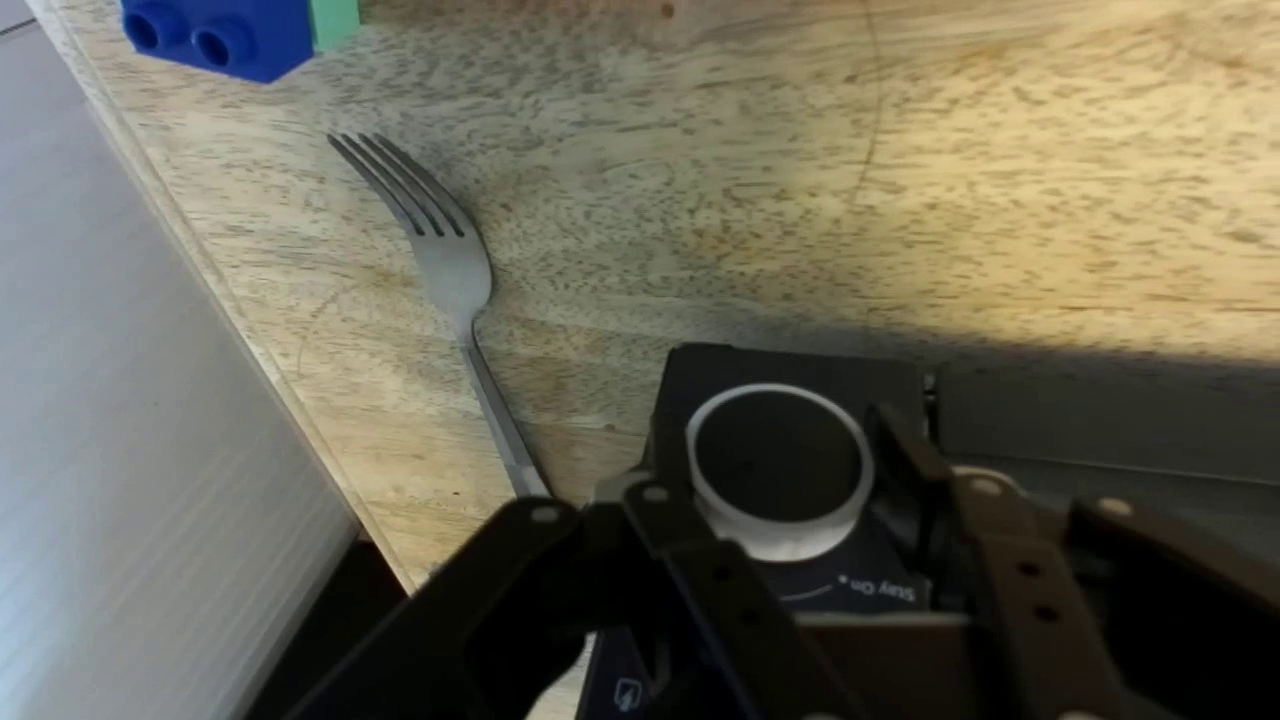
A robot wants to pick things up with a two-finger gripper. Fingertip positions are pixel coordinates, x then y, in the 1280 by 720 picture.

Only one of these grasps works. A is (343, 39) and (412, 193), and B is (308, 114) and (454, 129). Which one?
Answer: B

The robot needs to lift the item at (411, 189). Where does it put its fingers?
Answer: [[330, 178], [483, 150]]

